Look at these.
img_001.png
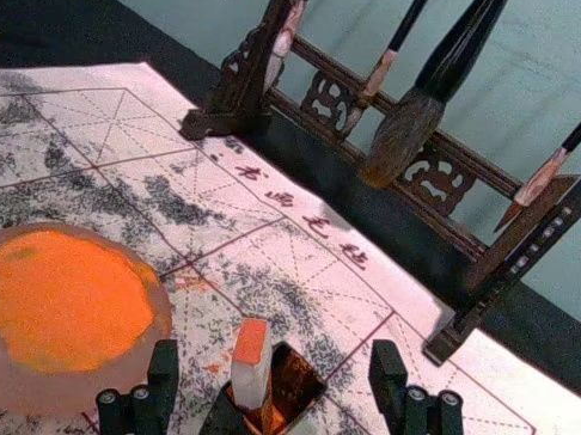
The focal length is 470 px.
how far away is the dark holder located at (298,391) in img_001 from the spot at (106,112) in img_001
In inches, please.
11.0 inches

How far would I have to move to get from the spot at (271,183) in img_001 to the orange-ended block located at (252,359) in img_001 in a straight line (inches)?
9.9 inches

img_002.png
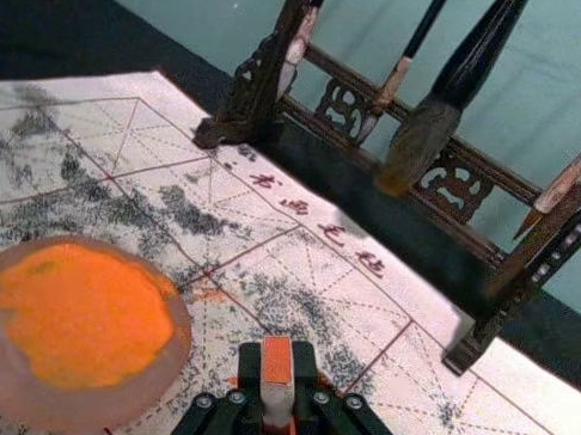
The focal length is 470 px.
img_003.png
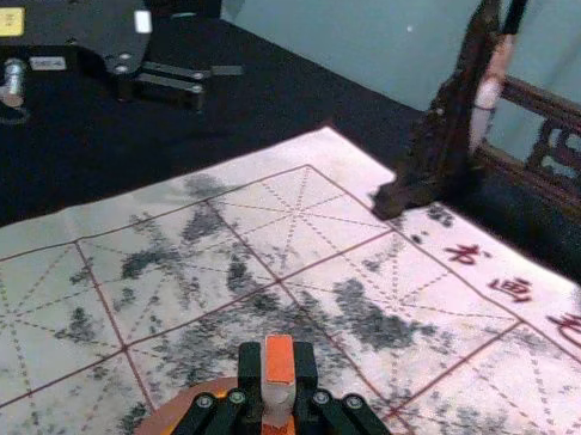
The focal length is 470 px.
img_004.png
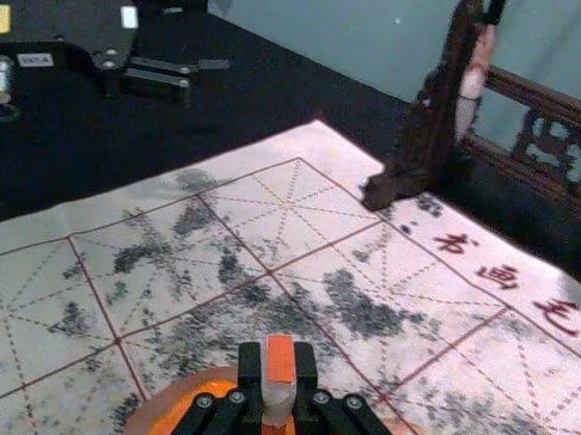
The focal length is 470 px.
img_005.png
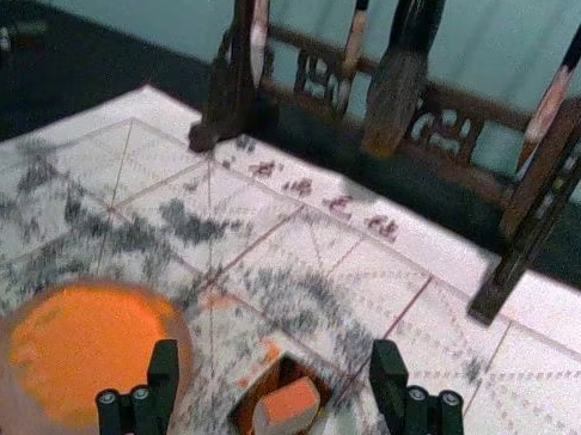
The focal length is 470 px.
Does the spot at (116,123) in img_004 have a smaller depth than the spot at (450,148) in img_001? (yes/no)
No

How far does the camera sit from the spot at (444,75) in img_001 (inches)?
11.2 inches

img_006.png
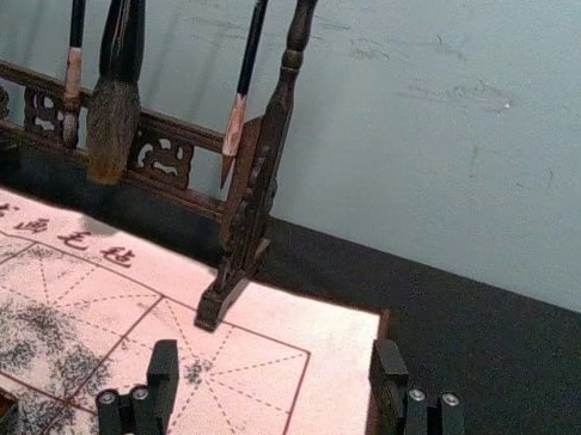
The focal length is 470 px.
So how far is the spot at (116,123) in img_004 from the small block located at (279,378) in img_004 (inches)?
14.1 inches

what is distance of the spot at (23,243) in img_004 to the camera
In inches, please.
11.9 inches

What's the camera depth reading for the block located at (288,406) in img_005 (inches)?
5.9 inches

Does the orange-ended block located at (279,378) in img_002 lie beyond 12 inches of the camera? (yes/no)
No

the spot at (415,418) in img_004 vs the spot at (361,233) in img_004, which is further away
The spot at (361,233) in img_004

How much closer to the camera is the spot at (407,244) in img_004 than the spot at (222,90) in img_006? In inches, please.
3.9 inches

